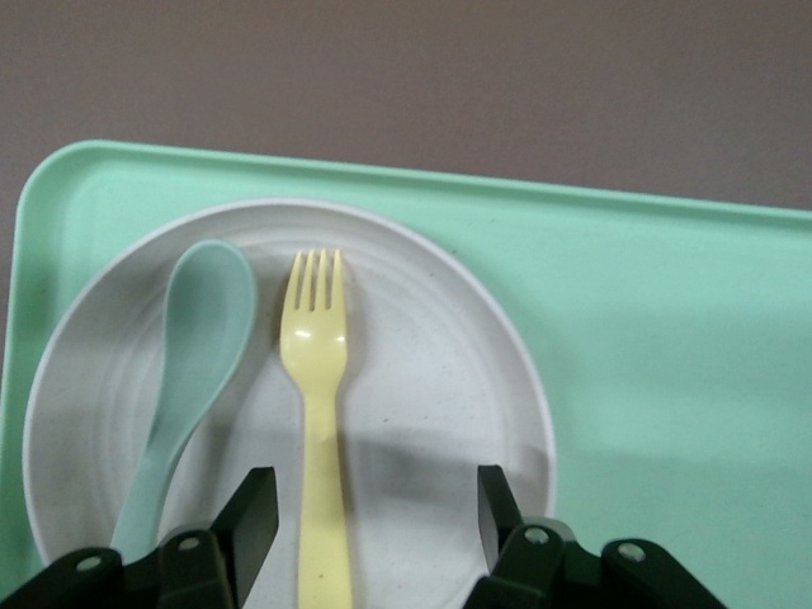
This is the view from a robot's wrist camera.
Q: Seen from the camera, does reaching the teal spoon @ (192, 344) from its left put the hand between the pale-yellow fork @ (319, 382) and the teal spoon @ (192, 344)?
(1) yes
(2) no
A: (2) no
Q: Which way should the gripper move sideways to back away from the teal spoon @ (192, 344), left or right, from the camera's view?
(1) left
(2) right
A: (2) right
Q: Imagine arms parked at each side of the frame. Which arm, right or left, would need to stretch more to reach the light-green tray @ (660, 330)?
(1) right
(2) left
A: (2) left
